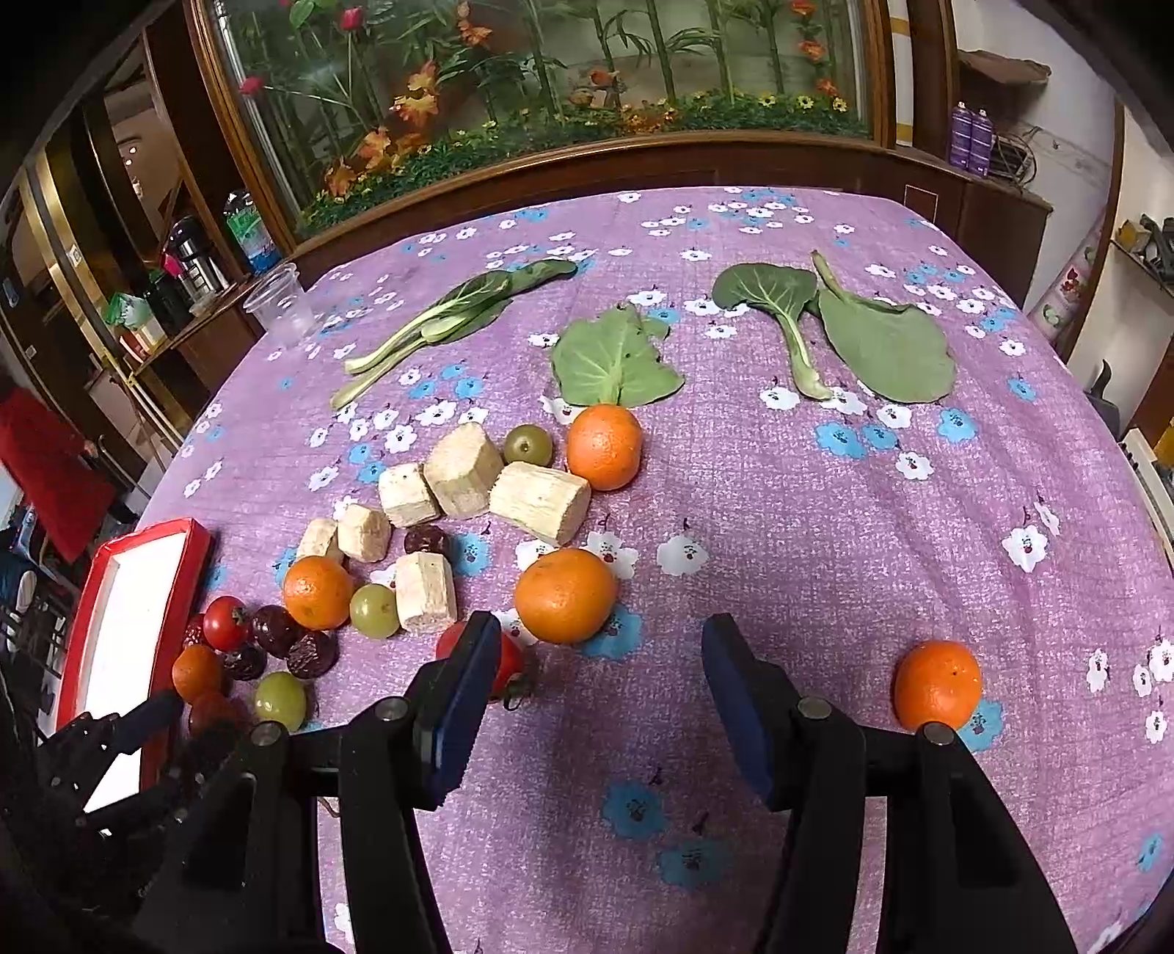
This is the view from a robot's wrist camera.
1. In the picture, if the orange seen at [564, 597] slid a little to the right, would the sideways gap between the orange seen at [564, 597] and the green grape seen at [373, 604] widen?
Yes.
2. Which edge of the image, right or left, should be trimmed inward to remove the red tomato seen at [226, 621] while keeping the orange seen at [564, 597]?
Left.
